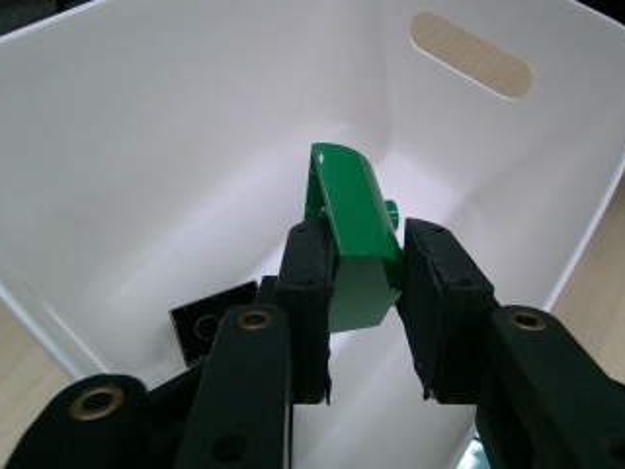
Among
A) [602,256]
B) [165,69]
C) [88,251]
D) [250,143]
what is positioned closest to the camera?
[165,69]

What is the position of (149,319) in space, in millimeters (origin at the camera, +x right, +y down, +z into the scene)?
(-91, 48, 242)

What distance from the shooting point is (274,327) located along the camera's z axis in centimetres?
6.9

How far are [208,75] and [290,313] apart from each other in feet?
0.596

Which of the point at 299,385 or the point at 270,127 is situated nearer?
the point at 299,385

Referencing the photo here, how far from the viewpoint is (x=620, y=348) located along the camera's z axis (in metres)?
0.266

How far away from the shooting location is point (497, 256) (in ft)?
0.904

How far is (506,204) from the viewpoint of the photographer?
280mm

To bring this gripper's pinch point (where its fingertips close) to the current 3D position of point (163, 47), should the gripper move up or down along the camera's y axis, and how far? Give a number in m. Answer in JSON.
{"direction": "up", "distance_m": 0.090}

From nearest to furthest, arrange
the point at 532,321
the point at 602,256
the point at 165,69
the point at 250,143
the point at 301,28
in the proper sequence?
the point at 532,321, the point at 165,69, the point at 301,28, the point at 250,143, the point at 602,256

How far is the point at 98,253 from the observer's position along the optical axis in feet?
0.750

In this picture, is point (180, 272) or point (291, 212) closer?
point (180, 272)

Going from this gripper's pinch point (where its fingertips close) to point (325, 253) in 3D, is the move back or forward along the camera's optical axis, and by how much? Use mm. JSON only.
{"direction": "back", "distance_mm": 22}

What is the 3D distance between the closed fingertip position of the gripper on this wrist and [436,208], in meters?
0.210

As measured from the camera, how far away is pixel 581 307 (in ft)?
0.921

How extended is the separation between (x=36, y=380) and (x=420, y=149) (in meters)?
0.280

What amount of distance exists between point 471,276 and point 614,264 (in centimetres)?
29.8

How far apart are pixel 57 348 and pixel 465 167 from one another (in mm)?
275

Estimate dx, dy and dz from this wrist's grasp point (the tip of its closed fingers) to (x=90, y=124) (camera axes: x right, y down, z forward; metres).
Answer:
(-0.108, -0.054, 0.069)

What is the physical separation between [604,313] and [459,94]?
17.9cm

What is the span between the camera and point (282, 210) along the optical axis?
29.0cm

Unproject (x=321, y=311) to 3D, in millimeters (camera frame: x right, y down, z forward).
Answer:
(2, 14, 76)

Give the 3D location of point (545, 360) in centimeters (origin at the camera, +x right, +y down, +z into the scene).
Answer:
(3.4, 1.8, 6.0)

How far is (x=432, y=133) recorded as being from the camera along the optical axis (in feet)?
0.989

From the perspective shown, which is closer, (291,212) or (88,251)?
(88,251)

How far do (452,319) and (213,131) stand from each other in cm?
20.7

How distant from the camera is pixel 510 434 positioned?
6.7 cm
